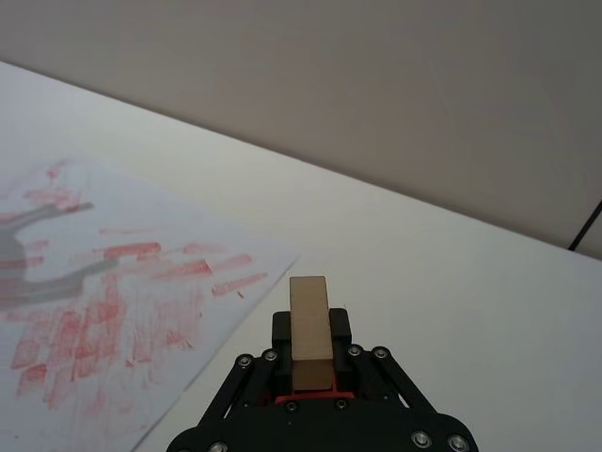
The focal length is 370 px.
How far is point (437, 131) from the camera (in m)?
0.328
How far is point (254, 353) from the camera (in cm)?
23.2
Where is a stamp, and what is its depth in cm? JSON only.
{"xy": [310, 326], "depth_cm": 15.7}
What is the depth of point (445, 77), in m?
0.301
